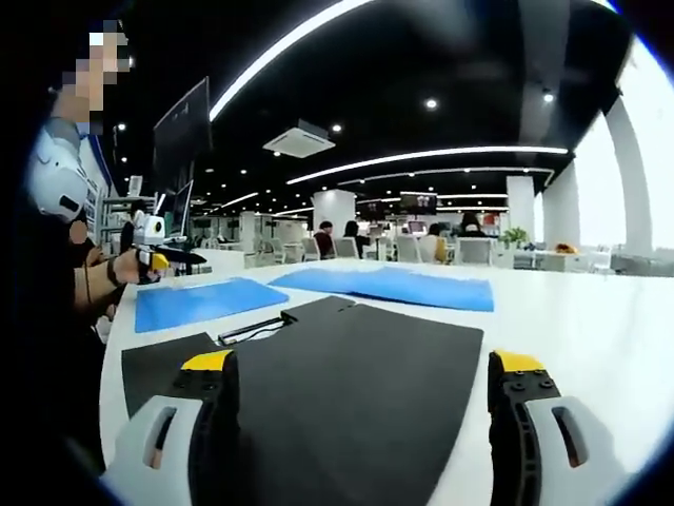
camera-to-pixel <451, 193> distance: 5.9 m
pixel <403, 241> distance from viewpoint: 3.2 m
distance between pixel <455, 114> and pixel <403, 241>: 2.4 m
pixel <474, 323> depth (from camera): 0.3 m
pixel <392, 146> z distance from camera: 4.3 m
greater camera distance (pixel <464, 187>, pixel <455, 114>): Pixel <464, 187>
